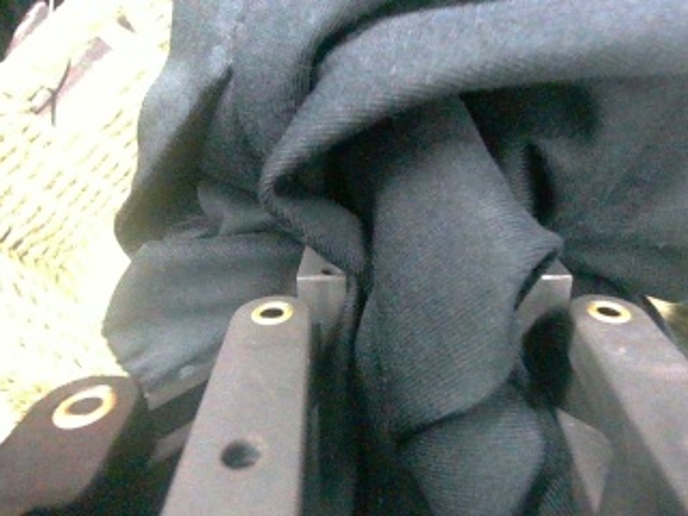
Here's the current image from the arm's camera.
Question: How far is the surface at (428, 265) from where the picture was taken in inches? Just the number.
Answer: 2.9

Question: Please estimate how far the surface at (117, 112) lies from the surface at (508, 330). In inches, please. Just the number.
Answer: 12.6

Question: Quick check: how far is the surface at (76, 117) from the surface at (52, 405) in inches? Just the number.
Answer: 11.5

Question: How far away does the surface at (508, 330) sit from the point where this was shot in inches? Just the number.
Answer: 2.6

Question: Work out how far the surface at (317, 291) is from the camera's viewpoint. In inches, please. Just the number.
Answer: 3.4

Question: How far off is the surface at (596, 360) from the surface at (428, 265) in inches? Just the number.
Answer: 1.1

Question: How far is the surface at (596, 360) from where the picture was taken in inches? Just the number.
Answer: 2.5

